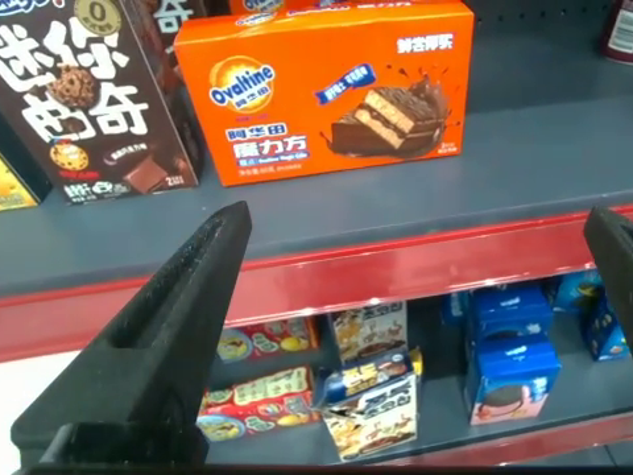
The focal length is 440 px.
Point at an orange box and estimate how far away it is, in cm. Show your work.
Location: (325, 86)
Edges: (193, 100), (470, 62)
Span in pixels = sqrt((470 - 193)^2 + (100 - 62)^2) = 280 px
Real span ≈ 17.3 cm
Depth = focal length * real span / span in pixels = 440 * 17.3 / 280 = 27.2 cm
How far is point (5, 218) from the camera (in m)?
0.293
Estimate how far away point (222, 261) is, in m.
0.106
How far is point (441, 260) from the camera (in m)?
0.282
